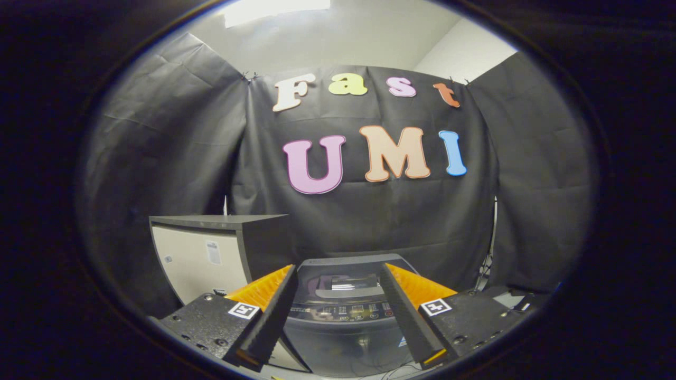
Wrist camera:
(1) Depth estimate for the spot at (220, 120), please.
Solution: 651 mm
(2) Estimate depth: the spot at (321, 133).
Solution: 740 mm
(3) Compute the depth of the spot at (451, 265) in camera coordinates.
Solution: 697 mm
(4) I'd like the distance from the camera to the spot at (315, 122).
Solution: 747 mm
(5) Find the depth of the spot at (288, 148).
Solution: 738 mm
